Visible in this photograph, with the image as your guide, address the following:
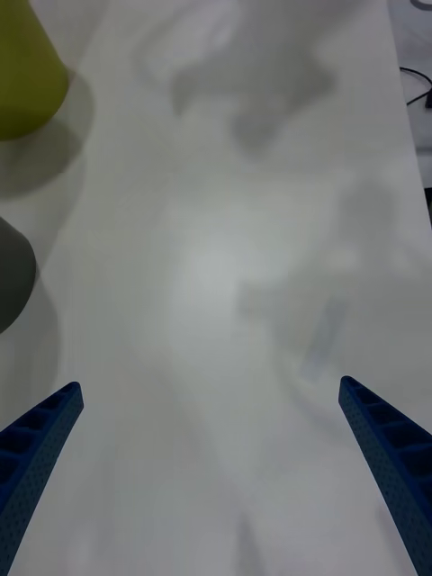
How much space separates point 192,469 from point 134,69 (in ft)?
1.668

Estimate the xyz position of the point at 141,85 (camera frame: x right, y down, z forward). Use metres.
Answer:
(-0.099, -0.278, 0.479)

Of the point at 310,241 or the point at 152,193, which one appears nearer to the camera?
the point at 310,241

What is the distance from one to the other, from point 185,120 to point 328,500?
439 mm

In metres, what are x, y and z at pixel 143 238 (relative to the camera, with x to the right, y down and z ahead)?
(-0.082, -0.059, 0.407)

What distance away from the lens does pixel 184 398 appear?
341 mm

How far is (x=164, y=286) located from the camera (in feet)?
1.256

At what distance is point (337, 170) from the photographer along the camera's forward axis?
0.381m

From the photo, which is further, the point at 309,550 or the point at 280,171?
the point at 280,171

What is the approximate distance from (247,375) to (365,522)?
0.148m

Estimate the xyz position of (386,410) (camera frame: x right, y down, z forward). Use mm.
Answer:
(59, 42, 121)

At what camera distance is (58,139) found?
1.595ft

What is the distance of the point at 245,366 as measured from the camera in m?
0.338

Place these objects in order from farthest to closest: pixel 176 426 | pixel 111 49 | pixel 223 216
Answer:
pixel 111 49, pixel 223 216, pixel 176 426

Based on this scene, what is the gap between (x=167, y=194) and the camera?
0.420 meters

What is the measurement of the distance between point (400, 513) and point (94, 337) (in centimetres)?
34.0

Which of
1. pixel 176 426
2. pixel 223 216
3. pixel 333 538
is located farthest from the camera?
pixel 223 216

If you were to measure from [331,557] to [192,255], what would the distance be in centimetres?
29.6

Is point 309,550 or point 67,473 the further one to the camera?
point 67,473

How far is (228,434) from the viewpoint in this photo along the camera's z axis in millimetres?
322

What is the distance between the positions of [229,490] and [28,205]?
0.415 meters

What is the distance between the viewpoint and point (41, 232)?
0.441 m

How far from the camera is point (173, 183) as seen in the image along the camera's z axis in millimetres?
423
